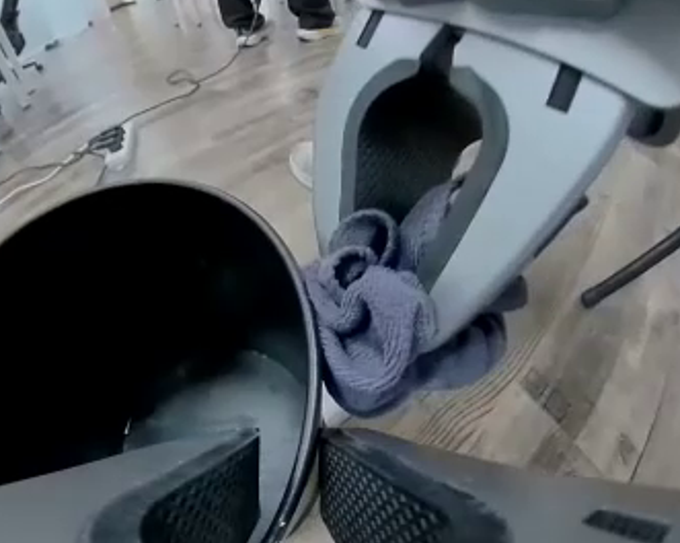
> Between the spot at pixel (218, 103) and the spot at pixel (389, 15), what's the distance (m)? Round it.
0.85 m
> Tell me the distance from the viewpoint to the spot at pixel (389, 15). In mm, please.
109 mm
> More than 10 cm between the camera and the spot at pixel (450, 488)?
no
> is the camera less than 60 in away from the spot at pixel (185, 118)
yes
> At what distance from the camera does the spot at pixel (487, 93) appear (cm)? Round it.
10 cm
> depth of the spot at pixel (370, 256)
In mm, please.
119 mm
